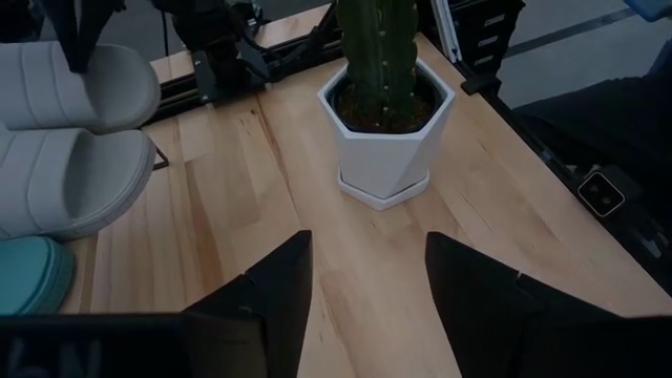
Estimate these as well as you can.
Suppose a camera move to centre the resting grey slide @ (76, 173) is too large. Which side of centre will the resting grey slide @ (76, 173) end up on, left or right? Right
In a NumPy image array indexed as img[row, col] with row 0 at the top, is the row index of the teal slide @ (36, 261) larger than that of the resting grey slide @ (76, 173)? Yes
